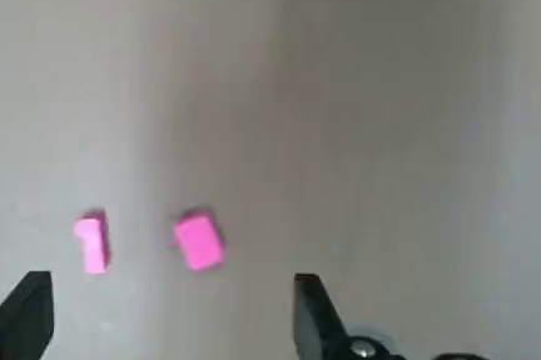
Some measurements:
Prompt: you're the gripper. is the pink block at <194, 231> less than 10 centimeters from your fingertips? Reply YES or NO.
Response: NO

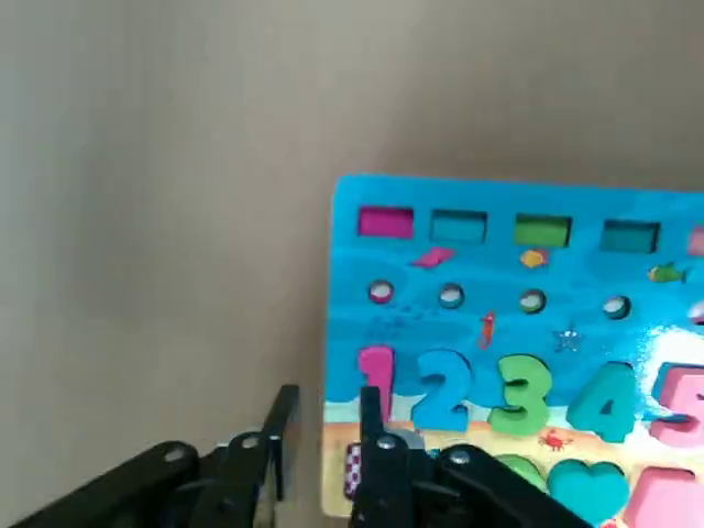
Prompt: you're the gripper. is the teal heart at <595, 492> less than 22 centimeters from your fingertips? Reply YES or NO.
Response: YES

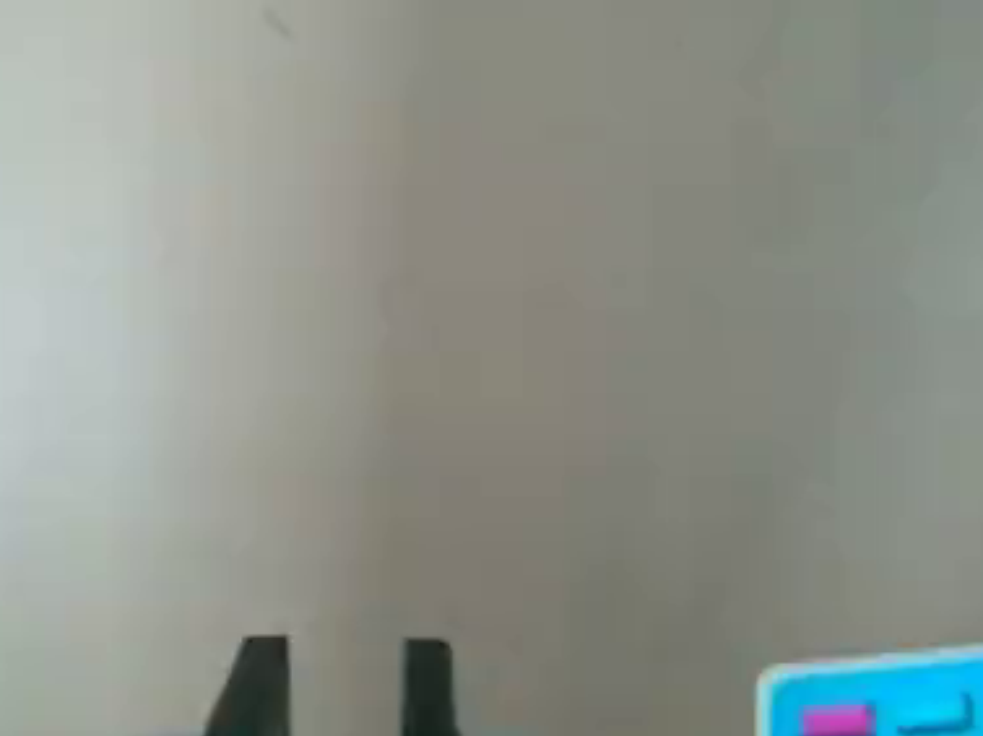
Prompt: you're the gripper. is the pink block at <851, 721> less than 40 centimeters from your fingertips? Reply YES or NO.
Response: YES

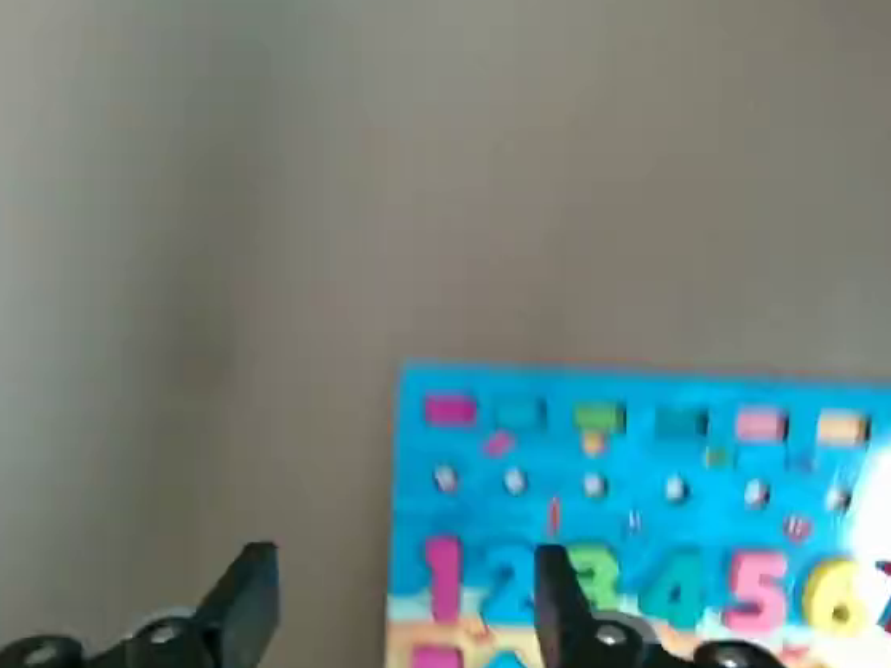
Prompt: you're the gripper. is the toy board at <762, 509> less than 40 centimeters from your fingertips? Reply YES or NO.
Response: YES

